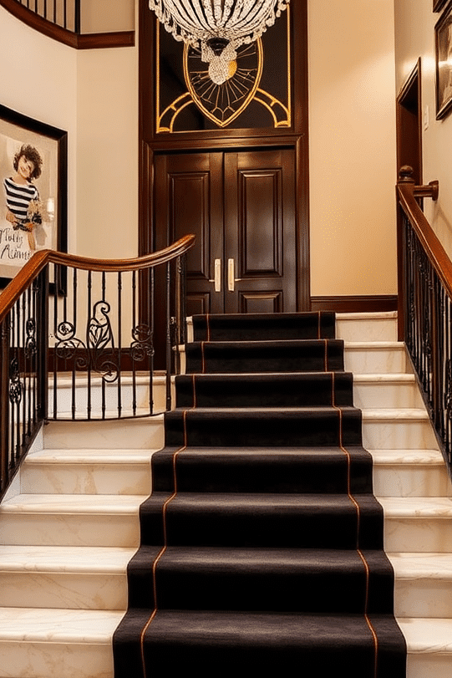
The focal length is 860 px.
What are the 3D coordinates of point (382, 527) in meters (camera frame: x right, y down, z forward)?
(0.63, 0.75, 3.54)

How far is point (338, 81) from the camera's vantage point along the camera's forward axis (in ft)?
22.4

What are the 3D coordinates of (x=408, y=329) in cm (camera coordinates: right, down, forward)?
(104, -6, 495)

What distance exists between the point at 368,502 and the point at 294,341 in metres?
1.52

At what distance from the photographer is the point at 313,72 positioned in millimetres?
6853

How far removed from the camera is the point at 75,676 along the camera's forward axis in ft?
10.3

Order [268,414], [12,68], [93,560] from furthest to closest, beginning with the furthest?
[12,68] → [268,414] → [93,560]

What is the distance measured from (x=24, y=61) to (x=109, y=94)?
91 cm

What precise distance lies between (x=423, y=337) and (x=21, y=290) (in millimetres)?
2061

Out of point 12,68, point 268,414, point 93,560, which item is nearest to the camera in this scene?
point 93,560

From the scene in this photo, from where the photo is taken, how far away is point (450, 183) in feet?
15.2

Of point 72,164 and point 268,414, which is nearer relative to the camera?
point 268,414

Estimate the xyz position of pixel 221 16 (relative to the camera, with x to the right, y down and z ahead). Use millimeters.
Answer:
(-18, -1402, 3656)

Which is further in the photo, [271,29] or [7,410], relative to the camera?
[271,29]

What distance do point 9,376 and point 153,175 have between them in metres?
3.25

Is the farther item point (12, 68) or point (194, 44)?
point (12, 68)

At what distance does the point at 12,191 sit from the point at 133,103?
1.54 meters

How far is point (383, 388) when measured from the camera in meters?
4.57

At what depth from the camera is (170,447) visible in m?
4.25

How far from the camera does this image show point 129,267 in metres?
4.61

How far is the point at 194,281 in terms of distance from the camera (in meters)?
6.93

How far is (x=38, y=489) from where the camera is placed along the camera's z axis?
4.11m

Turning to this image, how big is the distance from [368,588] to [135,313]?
4.09 metres
